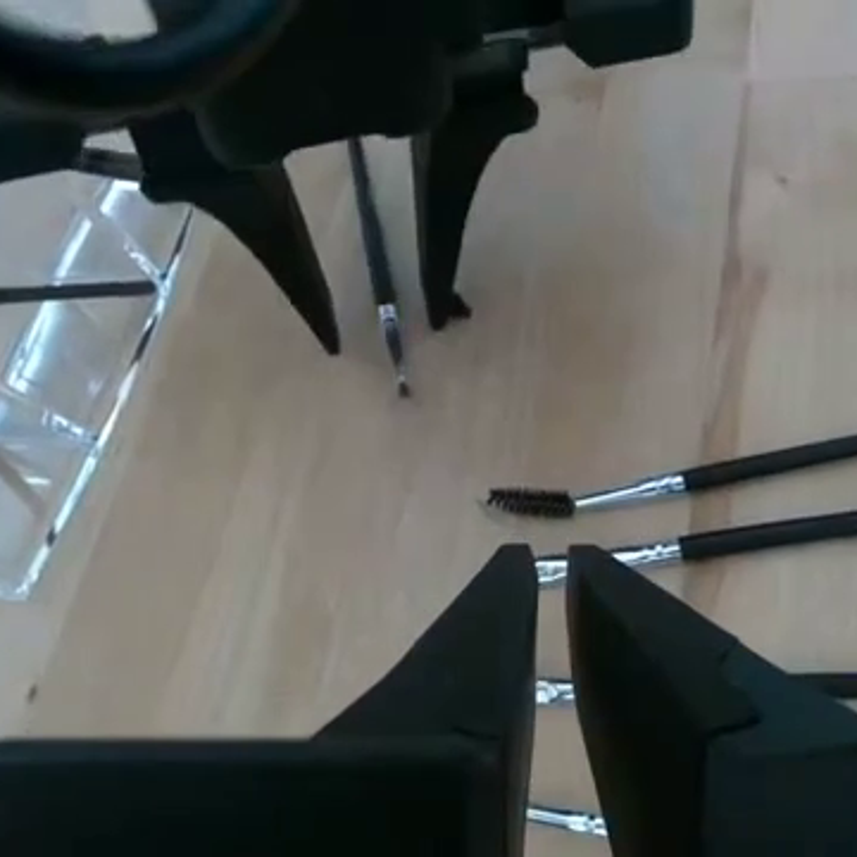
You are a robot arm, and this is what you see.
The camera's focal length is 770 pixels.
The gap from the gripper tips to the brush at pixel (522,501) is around 11 centimeters.
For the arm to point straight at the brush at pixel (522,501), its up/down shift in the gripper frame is 4 centimeters down.
